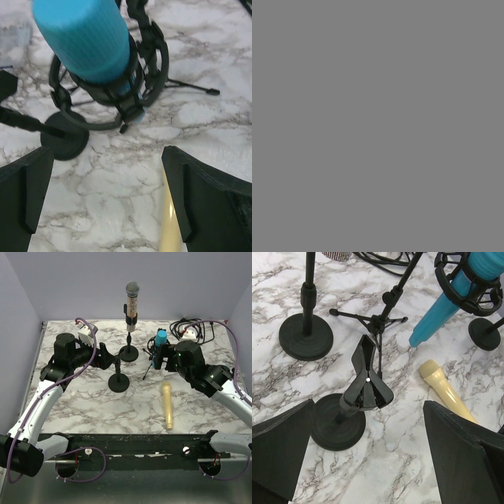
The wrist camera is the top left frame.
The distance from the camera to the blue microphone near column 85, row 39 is 10 cm.
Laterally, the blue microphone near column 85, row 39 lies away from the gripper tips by 1 cm left.
